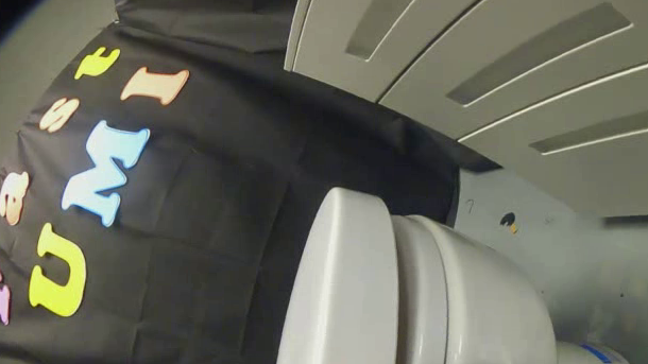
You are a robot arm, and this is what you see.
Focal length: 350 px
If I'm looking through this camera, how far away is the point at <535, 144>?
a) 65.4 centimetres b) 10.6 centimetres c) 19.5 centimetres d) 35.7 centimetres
d
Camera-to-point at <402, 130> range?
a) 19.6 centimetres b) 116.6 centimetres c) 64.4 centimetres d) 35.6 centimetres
b
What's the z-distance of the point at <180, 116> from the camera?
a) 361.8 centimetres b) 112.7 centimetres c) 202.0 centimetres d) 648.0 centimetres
b
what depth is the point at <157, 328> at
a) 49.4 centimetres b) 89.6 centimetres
b
